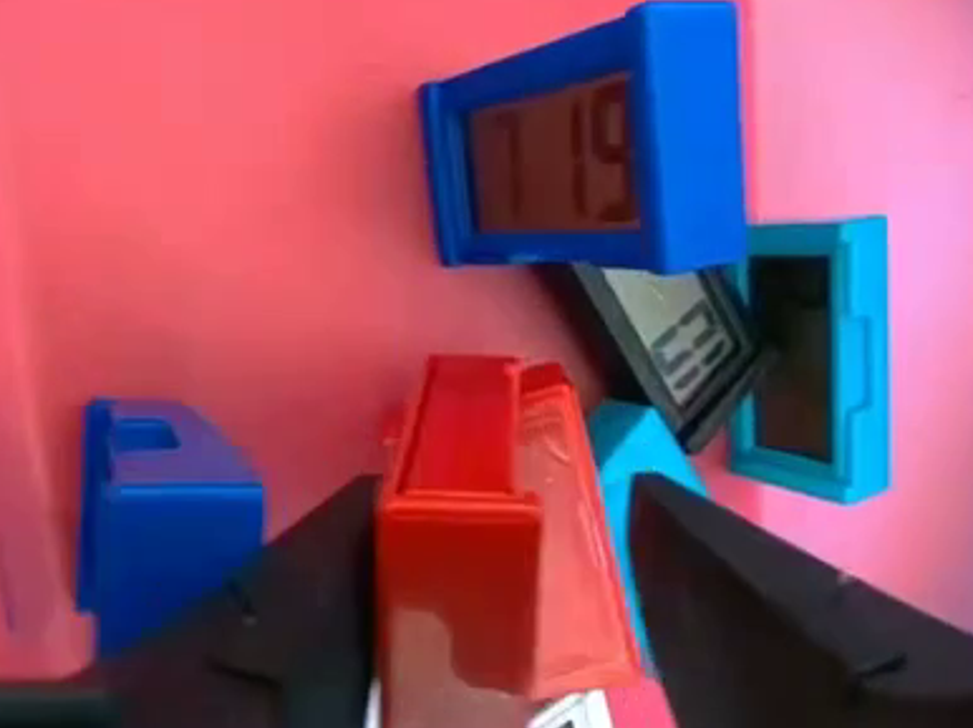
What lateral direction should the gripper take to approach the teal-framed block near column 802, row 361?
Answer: Right.
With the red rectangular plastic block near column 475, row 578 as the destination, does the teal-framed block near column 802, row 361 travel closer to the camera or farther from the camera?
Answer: Closer.
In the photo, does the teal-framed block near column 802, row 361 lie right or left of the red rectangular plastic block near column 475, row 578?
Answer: Right.
